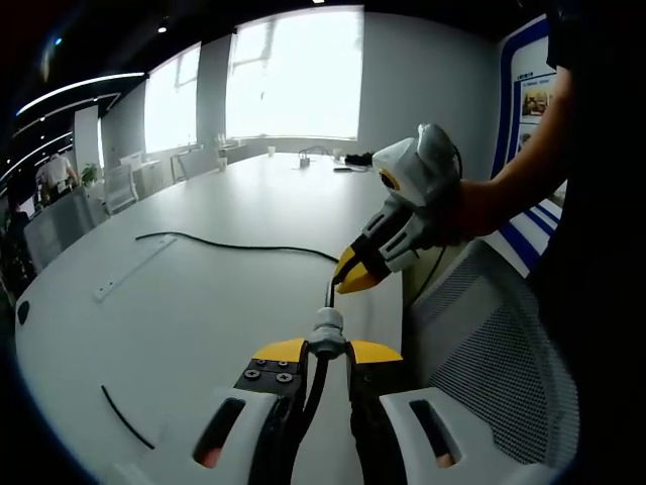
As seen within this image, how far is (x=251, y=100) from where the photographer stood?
2309mm

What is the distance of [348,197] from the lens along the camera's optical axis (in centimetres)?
80.8

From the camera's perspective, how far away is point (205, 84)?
2.240 meters

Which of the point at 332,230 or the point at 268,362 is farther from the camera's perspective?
the point at 332,230

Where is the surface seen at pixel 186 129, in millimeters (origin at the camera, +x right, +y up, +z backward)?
(-2418, 1982, -2684)

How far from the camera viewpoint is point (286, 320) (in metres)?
0.305

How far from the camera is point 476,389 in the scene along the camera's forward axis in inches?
5.72

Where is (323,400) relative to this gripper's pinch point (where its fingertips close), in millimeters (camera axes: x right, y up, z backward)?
(-8, -122, -86)

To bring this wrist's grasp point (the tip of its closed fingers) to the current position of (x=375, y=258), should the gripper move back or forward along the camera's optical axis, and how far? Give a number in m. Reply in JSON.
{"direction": "forward", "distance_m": 0.111}

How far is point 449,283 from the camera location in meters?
0.265

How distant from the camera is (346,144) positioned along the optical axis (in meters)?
2.256

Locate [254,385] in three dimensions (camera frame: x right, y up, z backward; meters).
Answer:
(-0.028, -0.055, -0.067)

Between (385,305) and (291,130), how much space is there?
104.45 inches

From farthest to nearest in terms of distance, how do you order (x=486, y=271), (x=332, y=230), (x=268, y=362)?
(x=332, y=230) > (x=486, y=271) > (x=268, y=362)

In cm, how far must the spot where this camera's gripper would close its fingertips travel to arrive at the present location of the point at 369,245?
15.5

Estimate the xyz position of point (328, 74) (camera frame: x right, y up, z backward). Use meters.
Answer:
(0.016, 1.997, -1.913)

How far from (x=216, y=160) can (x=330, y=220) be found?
1.305 metres

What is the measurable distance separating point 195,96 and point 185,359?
3.884 m

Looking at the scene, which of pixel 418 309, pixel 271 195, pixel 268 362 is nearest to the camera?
pixel 268 362

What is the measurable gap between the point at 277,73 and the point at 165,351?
9.874 ft

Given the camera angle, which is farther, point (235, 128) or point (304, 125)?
point (235, 128)

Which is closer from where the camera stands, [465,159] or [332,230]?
[332,230]

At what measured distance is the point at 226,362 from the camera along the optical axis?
9.07 inches

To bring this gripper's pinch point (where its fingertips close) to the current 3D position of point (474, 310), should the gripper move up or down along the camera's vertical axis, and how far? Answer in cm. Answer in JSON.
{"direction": "down", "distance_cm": 2.1}

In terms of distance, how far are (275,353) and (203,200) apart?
825 mm

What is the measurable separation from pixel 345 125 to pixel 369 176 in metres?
1.435

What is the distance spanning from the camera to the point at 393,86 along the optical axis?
1.734m
